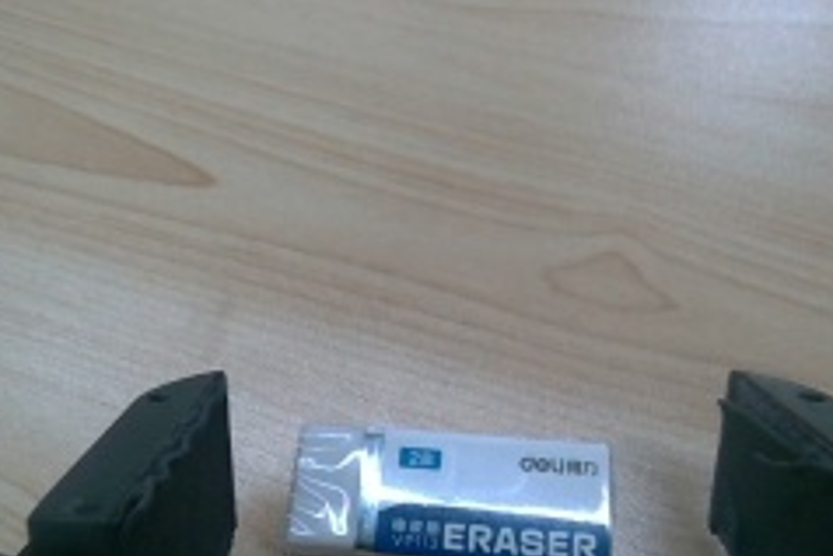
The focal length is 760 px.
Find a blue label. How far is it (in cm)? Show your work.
Location: (439, 533)
Opposite edges: (380, 527), (609, 550)
Apparent span = √((609 - 380)² + (550 - 527)²) = 230 px
Actual span ≈ 3.0 cm
Distance = focal length · actual span / apparent span = 760 · 3.0 / 230 = 9.9 cm
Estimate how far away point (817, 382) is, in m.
0.118
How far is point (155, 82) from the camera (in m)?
0.151
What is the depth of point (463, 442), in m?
0.104
